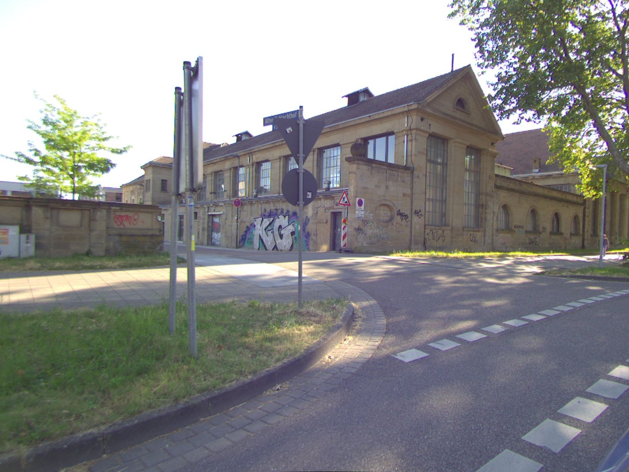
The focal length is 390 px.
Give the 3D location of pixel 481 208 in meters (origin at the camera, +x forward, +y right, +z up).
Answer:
(26.81, 11.71, 1.85)

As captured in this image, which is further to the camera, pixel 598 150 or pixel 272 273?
pixel 598 150

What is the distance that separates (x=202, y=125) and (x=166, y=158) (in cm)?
4688

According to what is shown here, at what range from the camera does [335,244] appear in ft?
67.5

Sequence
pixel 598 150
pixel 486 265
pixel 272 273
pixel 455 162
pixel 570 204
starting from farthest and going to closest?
pixel 570 204 > pixel 598 150 > pixel 455 162 > pixel 486 265 > pixel 272 273

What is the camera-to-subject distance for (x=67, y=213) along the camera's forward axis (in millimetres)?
11641

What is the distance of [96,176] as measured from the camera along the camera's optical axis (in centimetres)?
1993

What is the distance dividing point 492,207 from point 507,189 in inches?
113

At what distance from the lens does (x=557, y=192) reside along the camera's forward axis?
3438 cm

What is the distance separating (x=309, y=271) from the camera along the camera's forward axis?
1096cm

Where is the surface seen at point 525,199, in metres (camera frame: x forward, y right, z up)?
(30.39, 16.83, 2.80)

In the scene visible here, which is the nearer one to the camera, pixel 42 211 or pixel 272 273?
pixel 272 273

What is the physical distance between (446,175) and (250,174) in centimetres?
1822

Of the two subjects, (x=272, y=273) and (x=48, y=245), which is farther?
(x=48, y=245)

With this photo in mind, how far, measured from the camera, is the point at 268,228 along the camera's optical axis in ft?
83.5

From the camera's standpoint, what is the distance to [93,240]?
11962 millimetres

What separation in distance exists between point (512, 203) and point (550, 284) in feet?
67.5

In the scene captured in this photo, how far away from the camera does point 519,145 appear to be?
50989 millimetres

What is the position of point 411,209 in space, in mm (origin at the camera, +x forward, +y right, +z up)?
(21381, 5372, 1442)

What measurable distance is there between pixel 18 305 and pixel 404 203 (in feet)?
58.6

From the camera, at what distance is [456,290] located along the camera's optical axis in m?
9.05

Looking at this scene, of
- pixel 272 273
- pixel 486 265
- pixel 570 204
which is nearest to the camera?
pixel 272 273

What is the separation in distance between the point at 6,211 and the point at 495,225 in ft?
87.7
